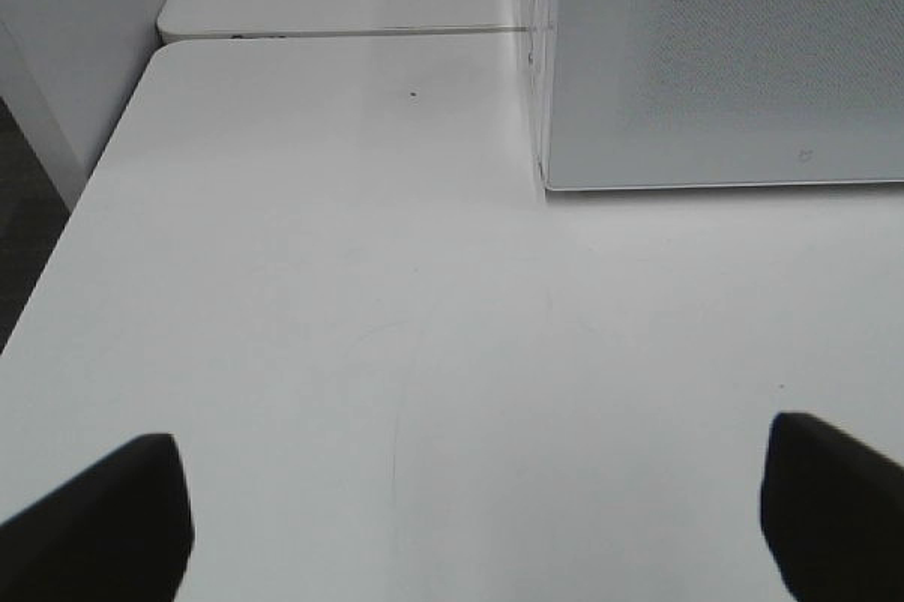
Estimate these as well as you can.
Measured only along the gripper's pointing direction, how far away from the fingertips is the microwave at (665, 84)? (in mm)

approx. 377 mm

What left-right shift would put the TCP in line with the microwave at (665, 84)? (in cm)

12.2 cm to the right

